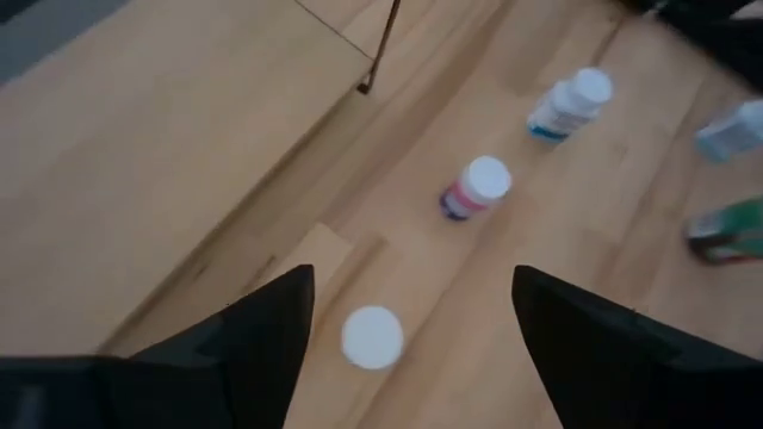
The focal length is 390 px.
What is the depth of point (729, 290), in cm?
43.8
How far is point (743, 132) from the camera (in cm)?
45.7
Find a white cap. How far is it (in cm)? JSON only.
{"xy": [372, 331], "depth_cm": 28.2}
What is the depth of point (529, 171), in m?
0.428
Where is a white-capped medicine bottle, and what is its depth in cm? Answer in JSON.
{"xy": [475, 192], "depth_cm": 32.3}
